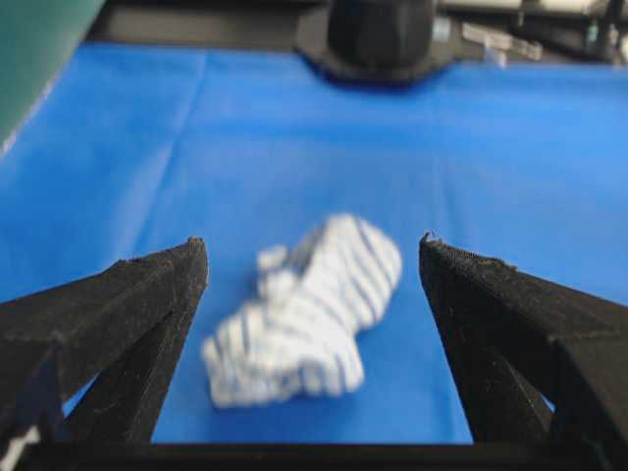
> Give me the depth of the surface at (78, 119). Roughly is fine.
Depth: 27 in.
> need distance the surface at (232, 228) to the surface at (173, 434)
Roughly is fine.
That's roughly 8 in.
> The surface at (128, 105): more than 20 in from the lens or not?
Yes.
